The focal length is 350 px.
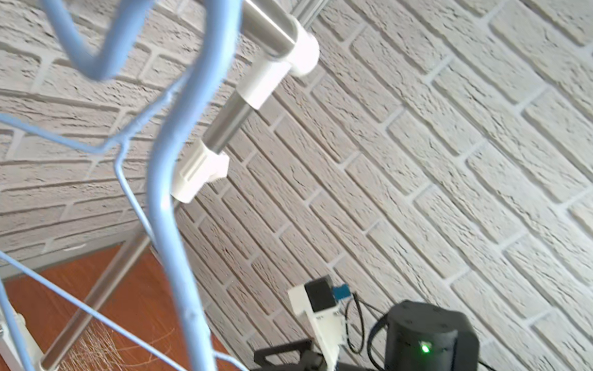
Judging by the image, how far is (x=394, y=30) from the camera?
661 mm

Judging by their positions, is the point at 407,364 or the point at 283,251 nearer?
the point at 407,364

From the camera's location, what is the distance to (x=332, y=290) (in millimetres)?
366

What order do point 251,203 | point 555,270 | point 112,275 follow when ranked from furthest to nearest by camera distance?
point 251,203, point 555,270, point 112,275

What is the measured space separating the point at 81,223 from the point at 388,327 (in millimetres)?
541

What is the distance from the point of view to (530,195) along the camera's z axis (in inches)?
24.74

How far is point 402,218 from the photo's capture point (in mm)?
674

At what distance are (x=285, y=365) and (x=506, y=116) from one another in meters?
0.51

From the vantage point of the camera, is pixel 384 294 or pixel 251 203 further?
pixel 251 203

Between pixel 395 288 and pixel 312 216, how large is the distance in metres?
0.20

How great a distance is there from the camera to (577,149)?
61.3 cm

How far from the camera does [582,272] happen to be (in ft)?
2.03

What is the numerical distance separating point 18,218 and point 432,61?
68.3 centimetres

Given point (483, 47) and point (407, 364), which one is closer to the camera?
point (407, 364)

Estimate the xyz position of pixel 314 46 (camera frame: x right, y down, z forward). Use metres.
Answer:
(0.009, -0.091, 0.274)

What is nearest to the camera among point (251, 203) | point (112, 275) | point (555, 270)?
point (112, 275)

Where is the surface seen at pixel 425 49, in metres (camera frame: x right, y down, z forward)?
(0.194, -0.196, 0.652)

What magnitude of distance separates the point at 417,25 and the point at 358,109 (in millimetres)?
142

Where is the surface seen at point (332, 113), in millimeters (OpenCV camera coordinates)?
(57, -118, 693)

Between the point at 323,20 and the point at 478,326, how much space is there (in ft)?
1.86

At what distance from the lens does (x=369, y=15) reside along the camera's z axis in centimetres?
66.9

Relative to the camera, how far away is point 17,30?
28.9 cm

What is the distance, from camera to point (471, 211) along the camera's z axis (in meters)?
0.65
